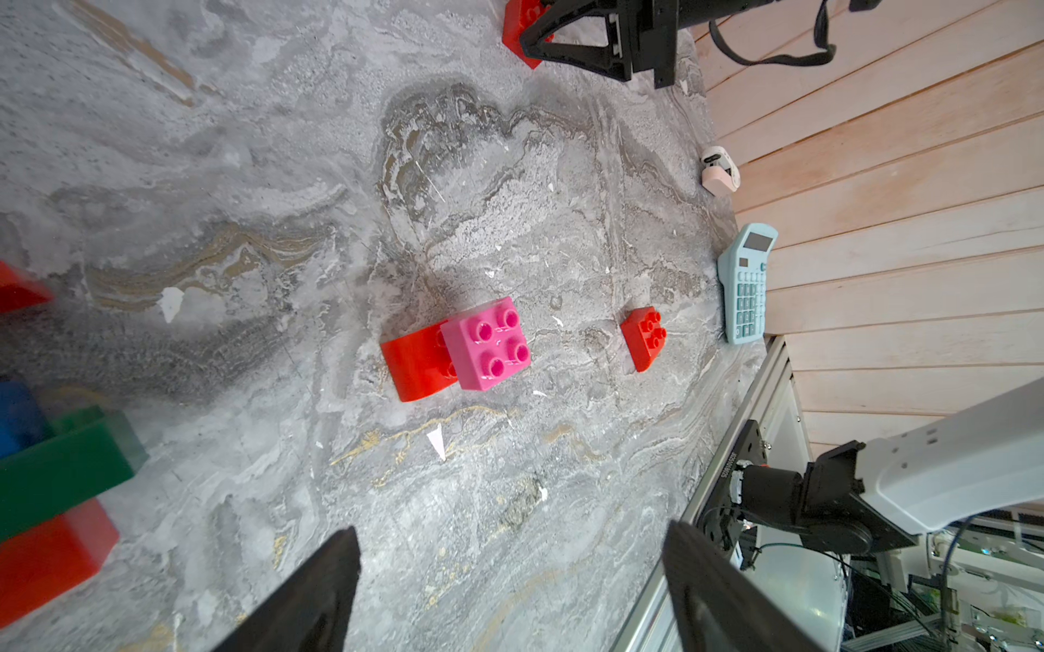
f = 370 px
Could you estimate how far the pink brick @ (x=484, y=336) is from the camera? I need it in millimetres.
About 163 mm from the camera.
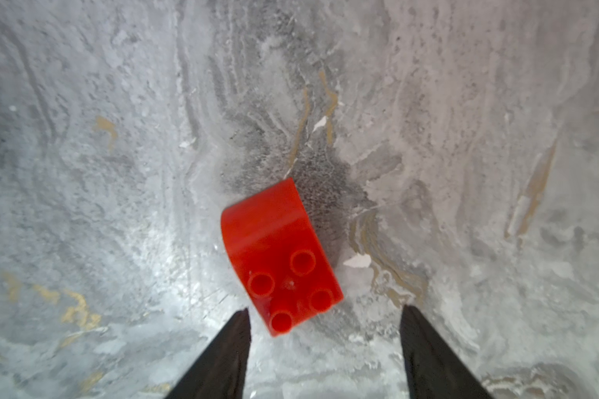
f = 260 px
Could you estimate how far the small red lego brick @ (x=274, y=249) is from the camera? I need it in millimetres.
About 92 mm from the camera.
